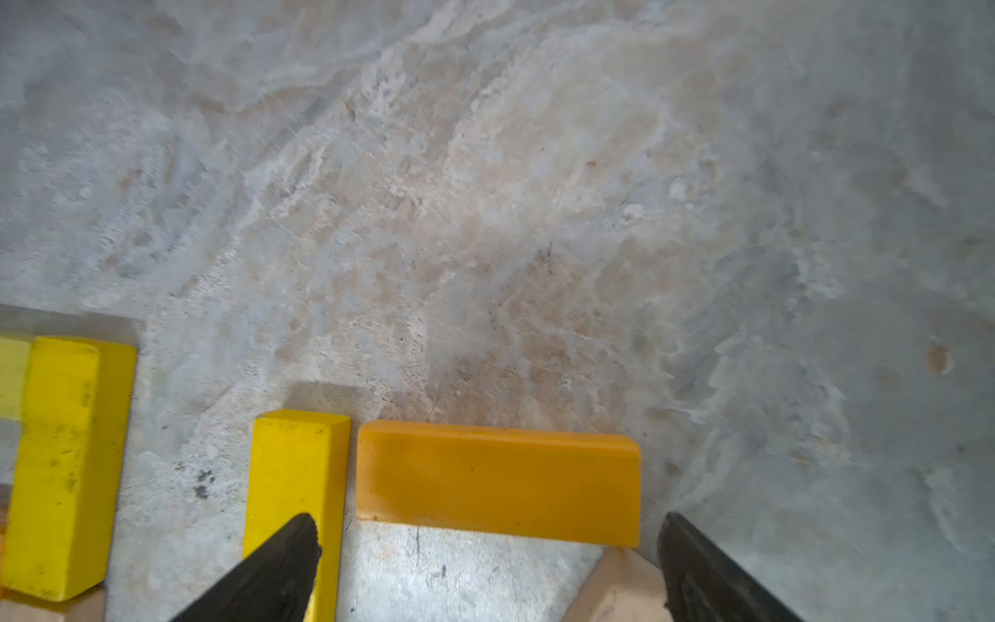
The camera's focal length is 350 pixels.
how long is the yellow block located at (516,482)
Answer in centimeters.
9.1 centimeters
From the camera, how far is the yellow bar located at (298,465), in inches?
4.7 inches
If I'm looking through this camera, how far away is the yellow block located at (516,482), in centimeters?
11.2 centimeters
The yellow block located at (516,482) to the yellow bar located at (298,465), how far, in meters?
0.075 meters
